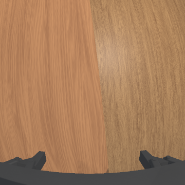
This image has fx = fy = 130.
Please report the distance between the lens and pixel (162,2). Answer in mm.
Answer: ~1061 millimetres.
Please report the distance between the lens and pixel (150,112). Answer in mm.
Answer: ~1061 millimetres.
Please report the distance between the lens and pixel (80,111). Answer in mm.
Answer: ~175 millimetres.
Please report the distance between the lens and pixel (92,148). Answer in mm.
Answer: ~176 millimetres.
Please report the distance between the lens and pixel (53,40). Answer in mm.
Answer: ~173 millimetres.
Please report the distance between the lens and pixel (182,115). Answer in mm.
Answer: ~1076 millimetres.
